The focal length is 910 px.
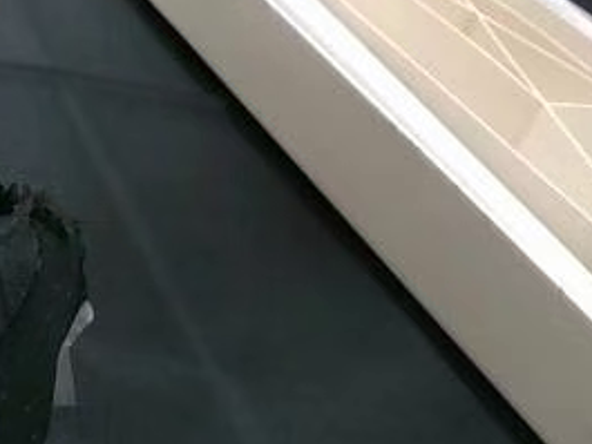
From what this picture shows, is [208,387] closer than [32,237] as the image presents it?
No

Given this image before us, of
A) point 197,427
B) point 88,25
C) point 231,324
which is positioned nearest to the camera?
point 197,427

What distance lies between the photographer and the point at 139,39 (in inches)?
11.42

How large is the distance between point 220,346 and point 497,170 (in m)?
0.102

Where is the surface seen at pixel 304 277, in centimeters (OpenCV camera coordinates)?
(0.2, 1.3, 22.3)

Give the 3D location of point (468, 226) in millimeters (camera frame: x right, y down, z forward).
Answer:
(44, 1, 231)

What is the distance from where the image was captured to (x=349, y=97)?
0.849 feet

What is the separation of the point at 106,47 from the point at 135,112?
3.4cm

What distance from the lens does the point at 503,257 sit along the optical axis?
22.3cm

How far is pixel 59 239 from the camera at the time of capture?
0.095 m

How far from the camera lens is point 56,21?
0.274 meters

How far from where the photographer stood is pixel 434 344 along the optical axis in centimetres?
22.9

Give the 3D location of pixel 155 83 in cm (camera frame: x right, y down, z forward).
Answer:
(-4.2, -4.2, 27.0)

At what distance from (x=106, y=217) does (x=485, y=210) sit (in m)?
0.092

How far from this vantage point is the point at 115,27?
0.288 meters

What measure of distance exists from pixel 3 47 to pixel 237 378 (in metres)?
0.121

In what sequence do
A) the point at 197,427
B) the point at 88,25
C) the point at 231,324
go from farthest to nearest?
the point at 88,25
the point at 231,324
the point at 197,427

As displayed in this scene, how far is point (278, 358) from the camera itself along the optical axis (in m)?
0.194

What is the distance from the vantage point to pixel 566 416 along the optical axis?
8.38 inches

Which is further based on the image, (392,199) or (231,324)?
(392,199)

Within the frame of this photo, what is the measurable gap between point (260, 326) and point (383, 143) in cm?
7.4

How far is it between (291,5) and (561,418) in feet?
0.481

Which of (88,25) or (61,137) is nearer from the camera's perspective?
(61,137)
